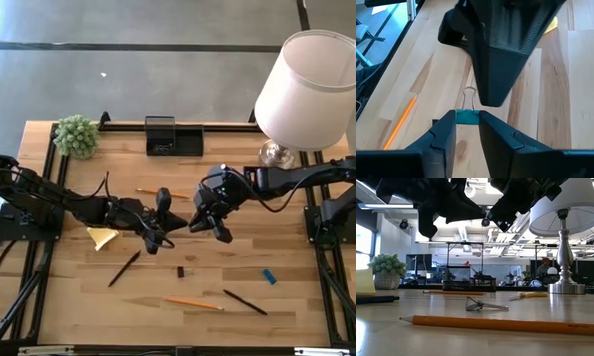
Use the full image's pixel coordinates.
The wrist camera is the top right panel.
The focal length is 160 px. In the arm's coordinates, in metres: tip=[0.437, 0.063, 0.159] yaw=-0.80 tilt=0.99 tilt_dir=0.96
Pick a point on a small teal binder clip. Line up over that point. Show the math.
Small teal binder clip: at (466, 117)
Where the gripper would land: (469, 116)
Error right in the picture ≈ -0.001 m
Error up in the picture ≈ -0.001 m
Picture right, in the arm's axes = (cos(yaw), sin(yaw)) = (cos(-0.80), sin(-0.80)) = (0.697, -0.717)
Picture up, in the arm's axes = (-sin(yaw), cos(yaw)) = (0.717, 0.697)
Move = error right × picture right + error up × picture up = -0.001 × (0.697, -0.717) + (-0.001) × (0.717, 0.697) = (-0.001, 0.000) m
Goal = tip + move = (0.437, 0.063) + (-0.001, 0.000) = (0.436, 0.063) m
Distance to move = √((-0.001)² + 0.000²) = 0.001 m
Already lined up (within 0.02 m)? 0.001 < 0.02, so yes
